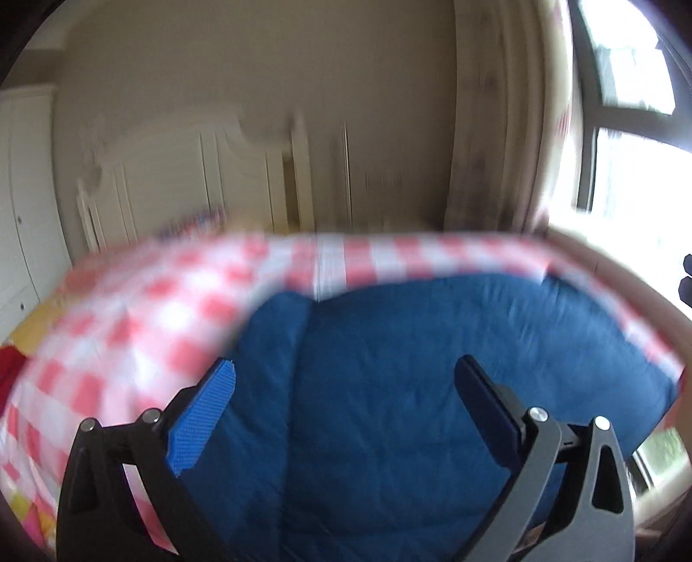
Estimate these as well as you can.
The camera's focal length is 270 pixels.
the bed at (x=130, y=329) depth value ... 27.3 centimeters
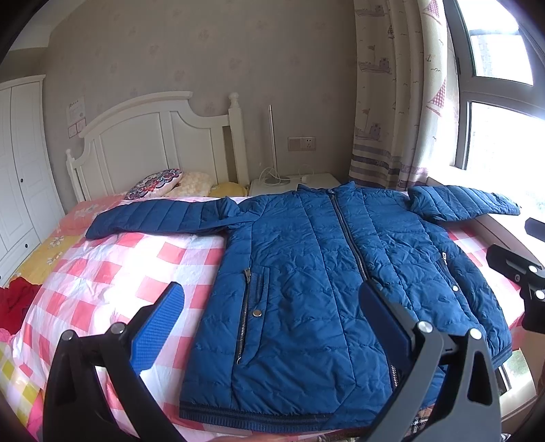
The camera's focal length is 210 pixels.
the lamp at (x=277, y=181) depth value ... 123.5 centimeters
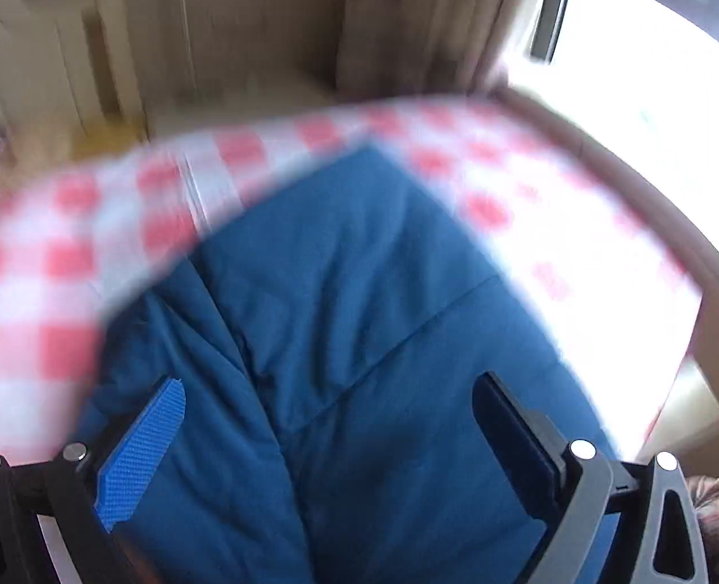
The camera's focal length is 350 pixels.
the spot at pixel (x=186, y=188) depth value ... 38.6 centimeters
